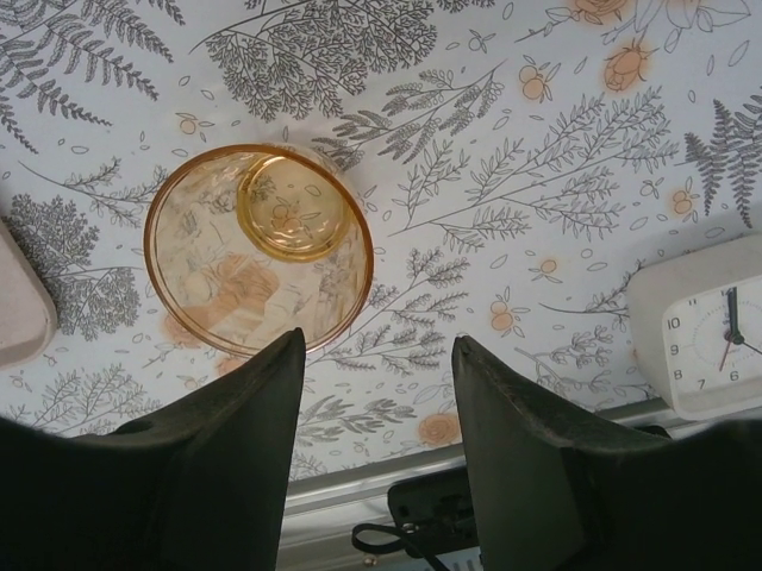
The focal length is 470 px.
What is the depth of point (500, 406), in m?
0.089
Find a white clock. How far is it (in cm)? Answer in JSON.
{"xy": [703, 327], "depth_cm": 25.6}
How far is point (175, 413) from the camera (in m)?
0.083
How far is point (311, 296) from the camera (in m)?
0.275
